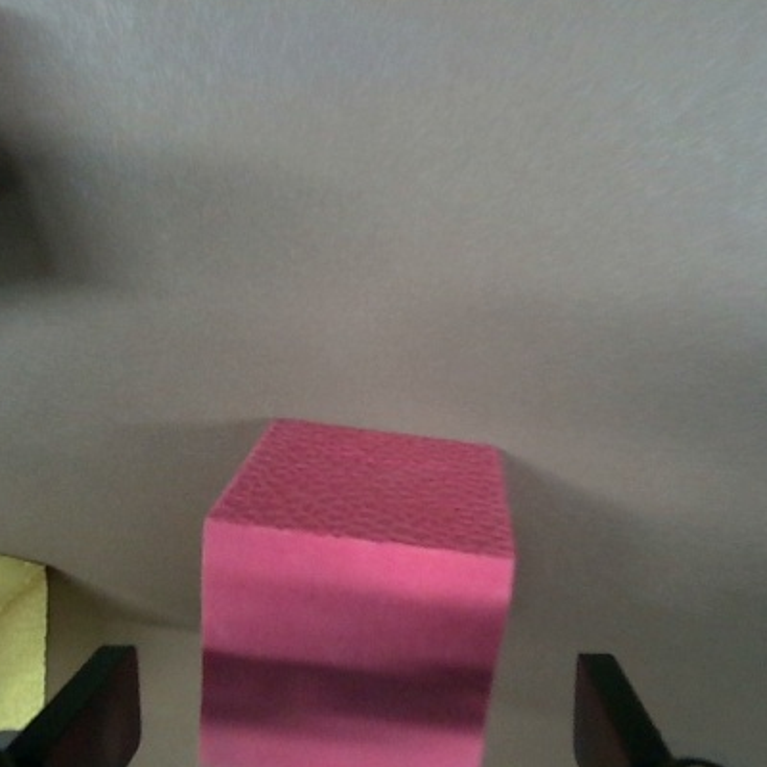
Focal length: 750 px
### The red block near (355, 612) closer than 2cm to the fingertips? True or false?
false

